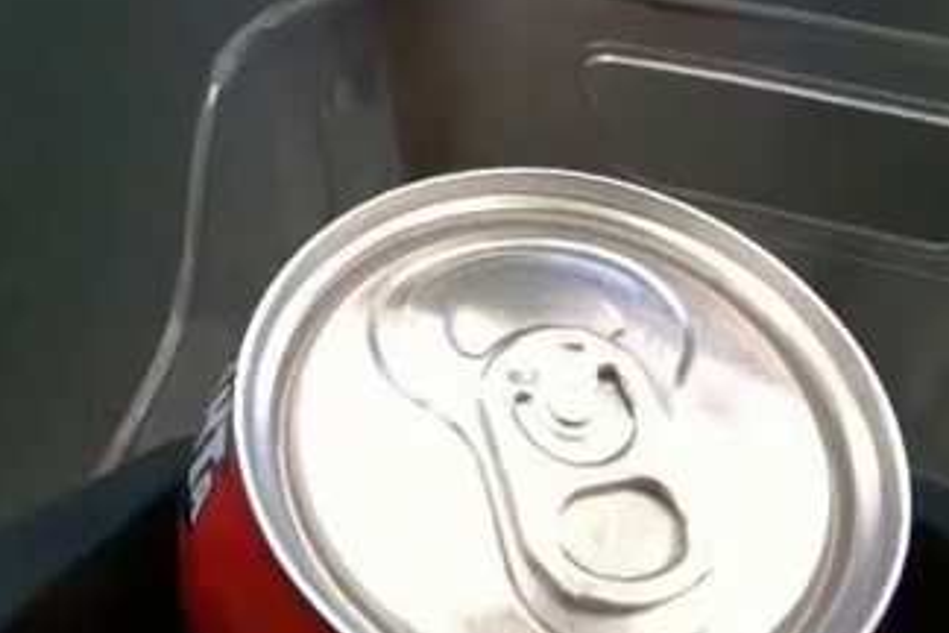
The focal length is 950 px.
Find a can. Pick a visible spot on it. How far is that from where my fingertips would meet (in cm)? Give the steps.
Where the fingertips would meet: at (506, 491), depth ~ 11.0 cm
Can: at (549, 490), depth ~ 7.8 cm
Forward = object depth - fingertip depth = 7.8 - 11.0 = -3.2 cm
Right of the fingertips ~ 0.1 cm
Down from the fingertips ~ -0.6 cm
Straight-line distance = sqrt(forward**2 + right**2 + down**2) = sqrt((-3.2)**2 + 0.1**2 + (-0.6)**2) = 3.3 cm
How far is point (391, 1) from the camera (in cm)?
29.8
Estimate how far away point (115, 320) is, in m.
0.236
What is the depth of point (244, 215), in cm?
25.3
